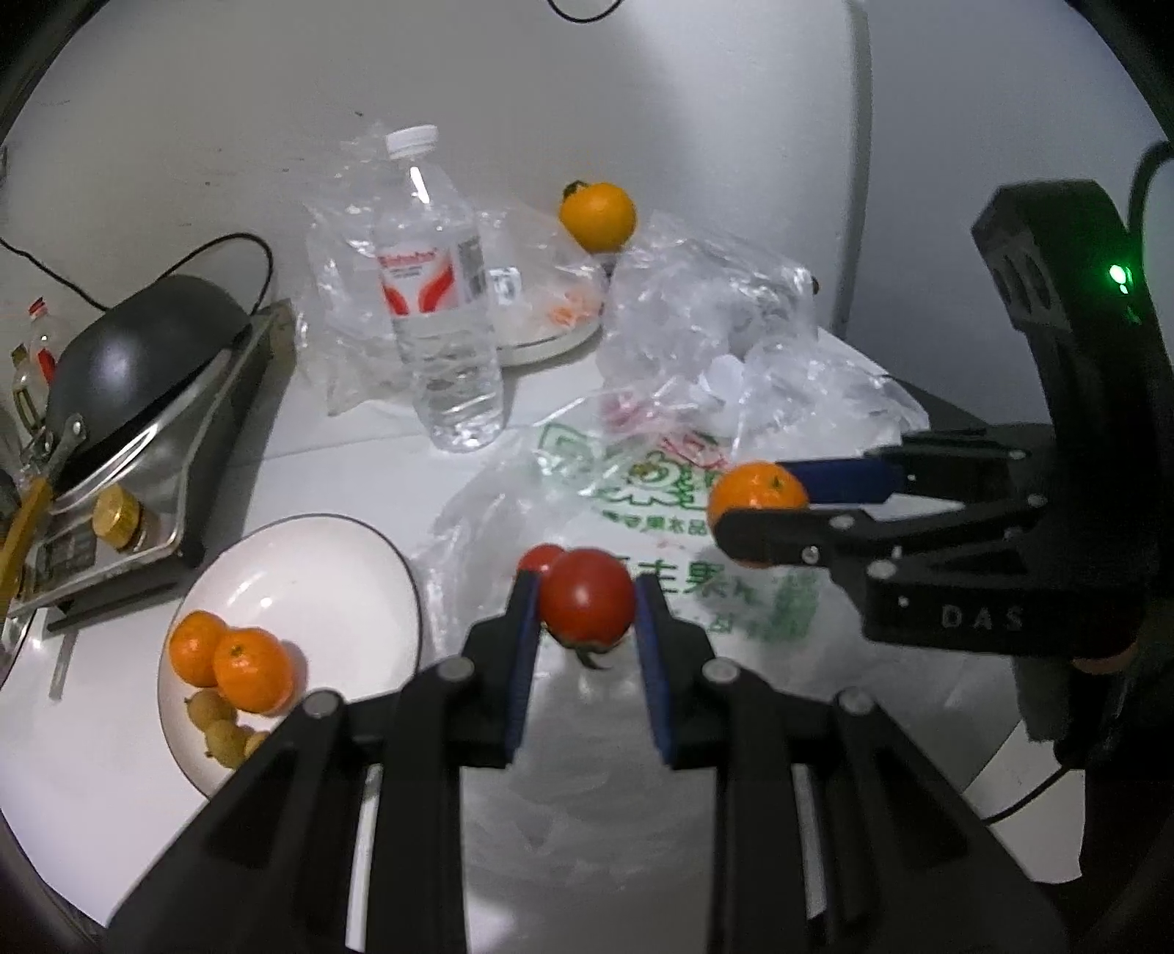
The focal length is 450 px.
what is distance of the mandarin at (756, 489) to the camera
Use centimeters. It's 15.3 cm away.
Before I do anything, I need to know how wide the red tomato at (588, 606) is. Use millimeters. I'd put it at 24 mm.
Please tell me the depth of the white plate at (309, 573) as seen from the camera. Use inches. I'd estimate 9.0 in.
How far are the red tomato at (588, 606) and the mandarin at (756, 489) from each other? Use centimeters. Just about 8.2 cm.
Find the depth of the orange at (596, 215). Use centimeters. The orange at (596, 215) sits about 46.7 cm away.
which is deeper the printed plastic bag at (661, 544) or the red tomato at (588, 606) The printed plastic bag is farther.
